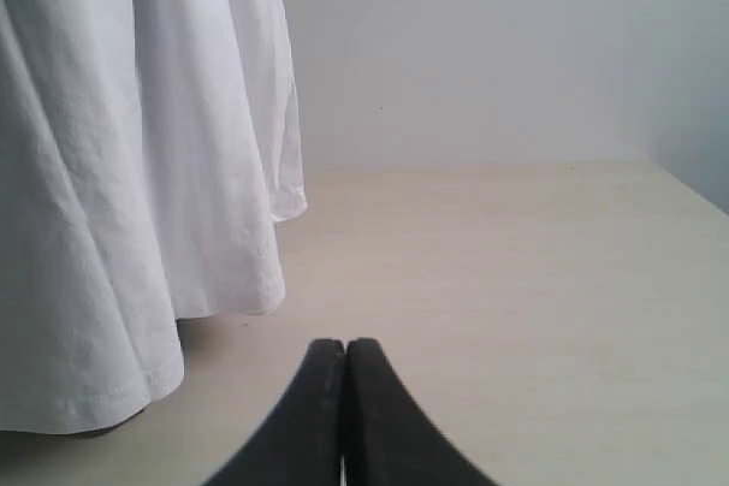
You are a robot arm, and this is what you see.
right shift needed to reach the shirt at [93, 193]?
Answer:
No.
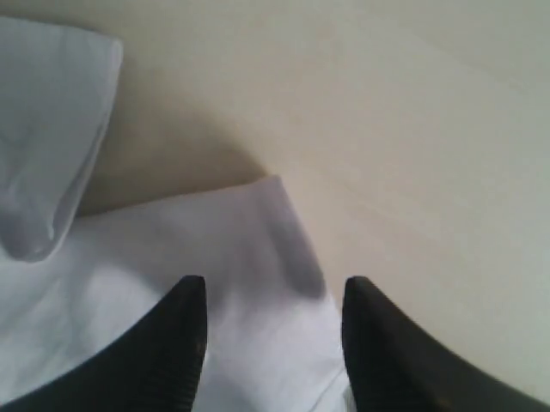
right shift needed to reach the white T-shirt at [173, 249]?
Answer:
No.
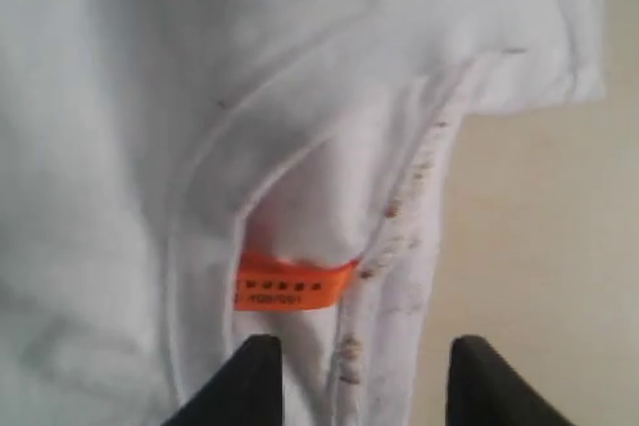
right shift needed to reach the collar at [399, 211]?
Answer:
Yes.
